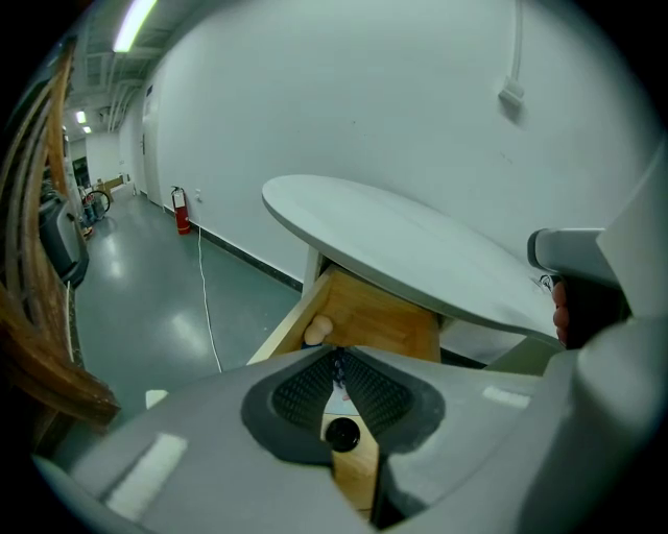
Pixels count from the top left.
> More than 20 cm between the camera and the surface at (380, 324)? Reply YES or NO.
YES.
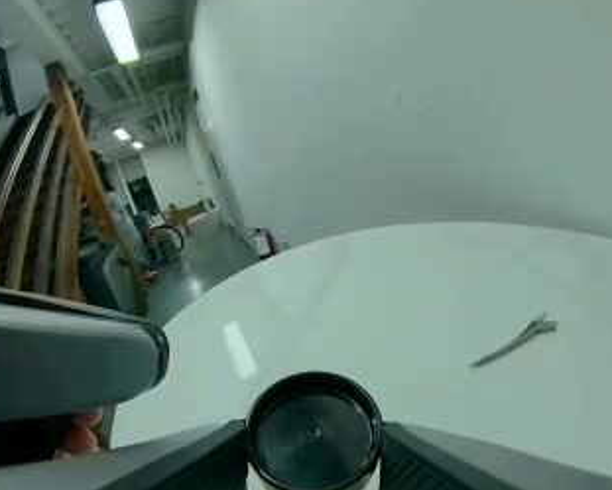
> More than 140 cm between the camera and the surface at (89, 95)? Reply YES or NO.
YES.
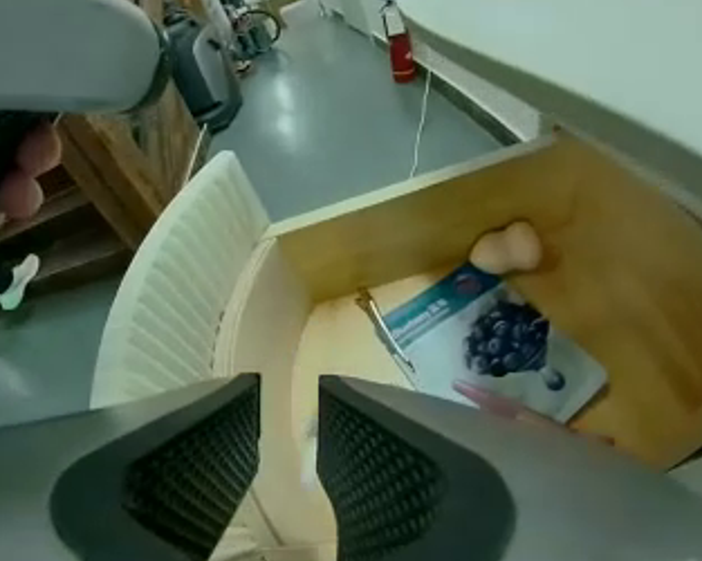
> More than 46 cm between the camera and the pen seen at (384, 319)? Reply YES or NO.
NO.
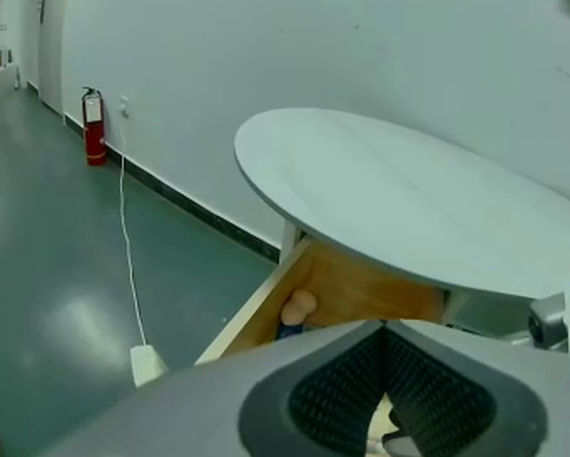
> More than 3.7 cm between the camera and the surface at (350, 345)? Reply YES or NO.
YES.
